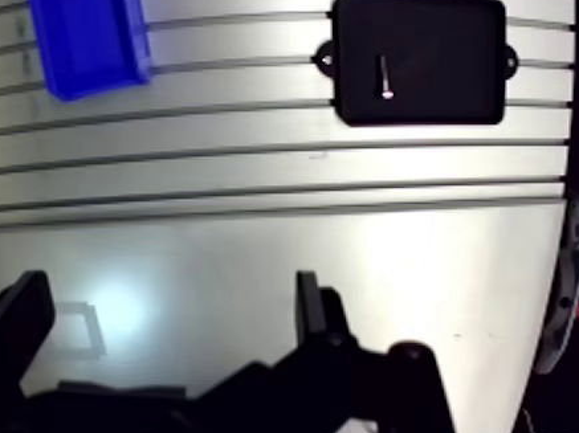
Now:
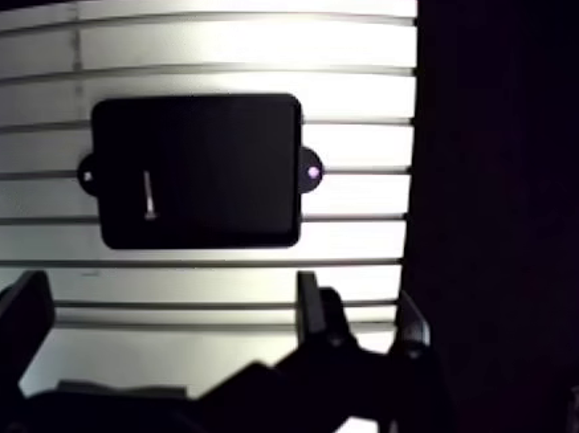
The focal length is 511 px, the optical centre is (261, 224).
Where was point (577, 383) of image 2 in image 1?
out of view
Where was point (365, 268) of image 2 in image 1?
[542, 148]
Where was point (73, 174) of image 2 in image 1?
[307, 60]
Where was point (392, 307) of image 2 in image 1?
[561, 184]
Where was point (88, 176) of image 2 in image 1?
[327, 60]
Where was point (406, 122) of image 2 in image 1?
[567, 28]
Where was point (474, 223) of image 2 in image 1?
hidden
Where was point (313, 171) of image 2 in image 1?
[510, 62]
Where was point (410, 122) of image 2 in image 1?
[570, 29]
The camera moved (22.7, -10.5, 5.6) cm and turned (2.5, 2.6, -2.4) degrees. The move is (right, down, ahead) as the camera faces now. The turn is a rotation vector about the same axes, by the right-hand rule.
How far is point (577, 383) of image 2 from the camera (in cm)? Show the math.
In image 1: out of view, so can't triangulate
Estimated depth ~ 177.5 cm
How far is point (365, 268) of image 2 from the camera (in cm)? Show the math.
In image 1: (542, 148)
Lens distortion: too large to triangulate
Estimated depth ~ 53.1 cm
